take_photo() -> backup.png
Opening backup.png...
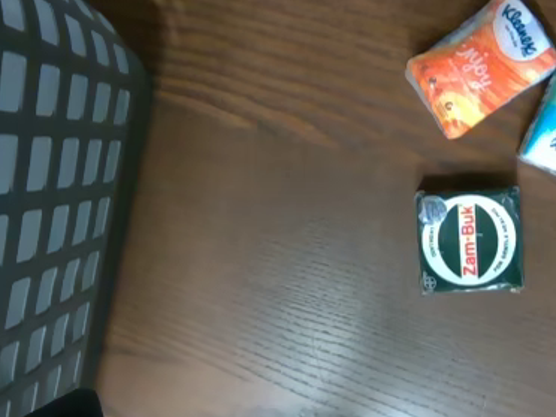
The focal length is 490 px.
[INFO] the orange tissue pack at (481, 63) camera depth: 269 mm.
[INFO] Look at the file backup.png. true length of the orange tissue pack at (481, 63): 75 mm.
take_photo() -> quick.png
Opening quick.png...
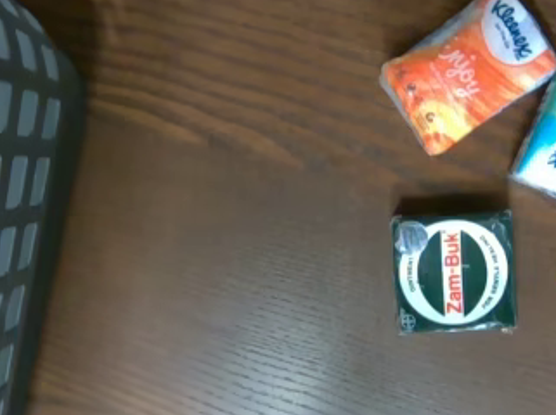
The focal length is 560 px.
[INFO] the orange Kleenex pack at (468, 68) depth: 269 mm.
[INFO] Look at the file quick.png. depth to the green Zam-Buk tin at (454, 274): 295 mm.
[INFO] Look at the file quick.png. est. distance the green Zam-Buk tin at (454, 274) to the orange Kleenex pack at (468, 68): 102 mm.
